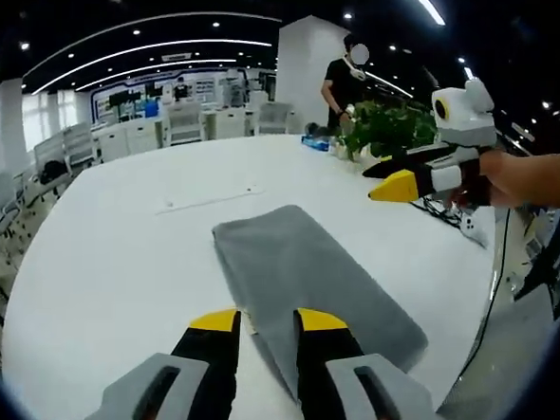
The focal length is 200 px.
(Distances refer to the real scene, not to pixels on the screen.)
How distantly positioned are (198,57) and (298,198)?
20.776ft

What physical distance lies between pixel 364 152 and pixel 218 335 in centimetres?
85.4

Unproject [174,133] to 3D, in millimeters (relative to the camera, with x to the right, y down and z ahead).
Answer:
(-1318, -983, 2151)

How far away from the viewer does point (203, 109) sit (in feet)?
8.174

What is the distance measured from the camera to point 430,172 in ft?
0.478

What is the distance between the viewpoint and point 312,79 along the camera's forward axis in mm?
2658

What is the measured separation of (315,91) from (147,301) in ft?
10.574

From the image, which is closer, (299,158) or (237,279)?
(237,279)

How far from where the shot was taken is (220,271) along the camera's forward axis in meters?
0.282

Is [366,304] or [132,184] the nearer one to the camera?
[366,304]

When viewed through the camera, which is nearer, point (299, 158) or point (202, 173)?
point (202, 173)

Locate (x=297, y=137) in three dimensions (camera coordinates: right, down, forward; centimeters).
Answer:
(10.1, -41.3, 110.0)

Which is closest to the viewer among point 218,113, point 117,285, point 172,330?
point 172,330

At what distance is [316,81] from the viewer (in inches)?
102.45

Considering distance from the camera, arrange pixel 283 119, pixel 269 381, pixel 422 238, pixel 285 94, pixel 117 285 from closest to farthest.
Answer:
1. pixel 269 381
2. pixel 117 285
3. pixel 422 238
4. pixel 283 119
5. pixel 285 94

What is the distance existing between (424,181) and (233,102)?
11.540 feet

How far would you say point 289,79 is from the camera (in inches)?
123.19

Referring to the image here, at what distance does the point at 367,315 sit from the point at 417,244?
0.883 ft

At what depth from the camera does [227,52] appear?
436.7cm

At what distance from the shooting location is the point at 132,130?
1834 mm

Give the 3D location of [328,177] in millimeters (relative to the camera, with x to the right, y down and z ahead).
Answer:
(157, -105, 632)

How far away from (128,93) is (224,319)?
6315mm

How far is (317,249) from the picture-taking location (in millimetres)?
308
